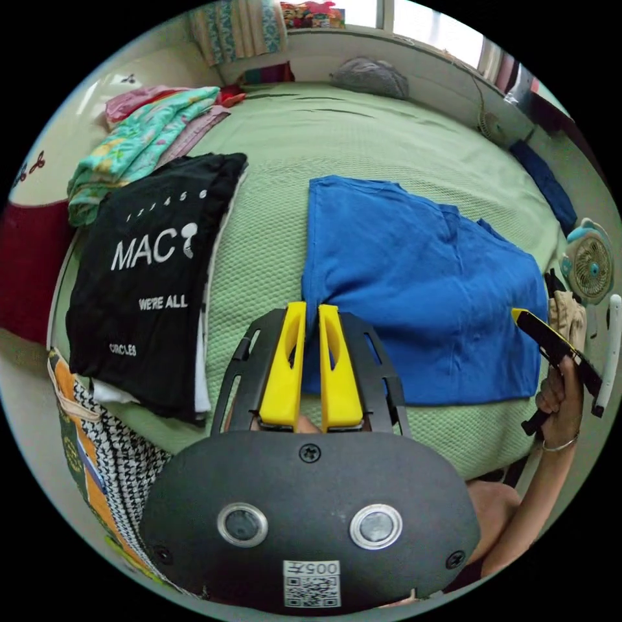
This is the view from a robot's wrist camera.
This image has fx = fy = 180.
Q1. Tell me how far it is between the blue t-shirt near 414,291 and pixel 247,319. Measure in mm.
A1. Looks like 220 mm.

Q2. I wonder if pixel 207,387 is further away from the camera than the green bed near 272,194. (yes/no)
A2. no

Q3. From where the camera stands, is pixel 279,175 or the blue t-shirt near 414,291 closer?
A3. Going with the blue t-shirt near 414,291.

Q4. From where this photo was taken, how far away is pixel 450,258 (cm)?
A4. I'd say 23.2 cm.

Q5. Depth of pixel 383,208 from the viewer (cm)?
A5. The depth is 25.1 cm.

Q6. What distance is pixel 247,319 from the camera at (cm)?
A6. 21.8 cm.

